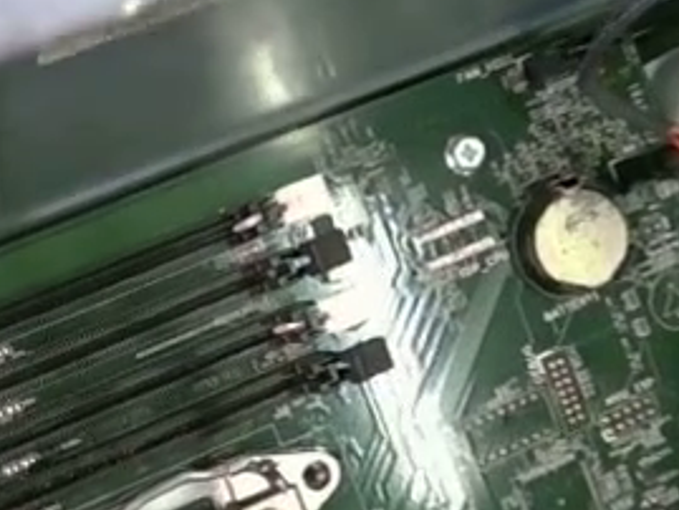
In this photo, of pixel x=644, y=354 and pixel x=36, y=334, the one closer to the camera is pixel x=36, y=334.
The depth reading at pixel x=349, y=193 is 20 centimeters.
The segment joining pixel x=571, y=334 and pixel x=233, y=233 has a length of 7 centimeters.
